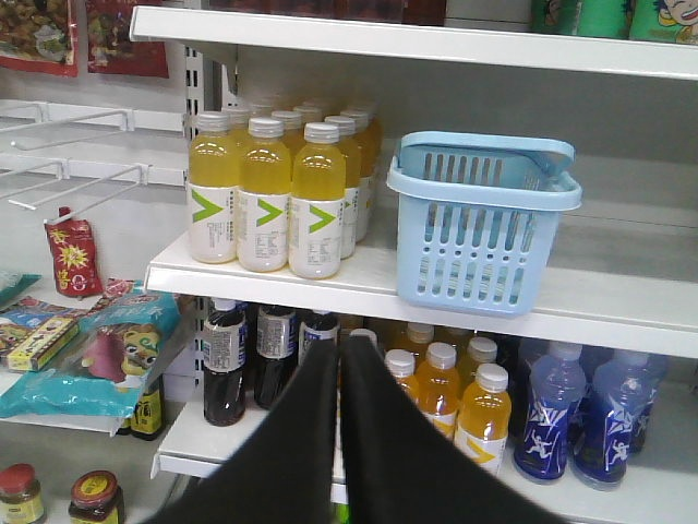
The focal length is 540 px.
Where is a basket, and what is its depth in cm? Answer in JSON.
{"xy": [483, 197], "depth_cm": 53.1}
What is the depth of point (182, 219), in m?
1.00
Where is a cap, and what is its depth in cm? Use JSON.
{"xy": [491, 376], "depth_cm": 69.6}
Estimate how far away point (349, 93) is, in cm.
90.9
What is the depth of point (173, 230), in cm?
102.9
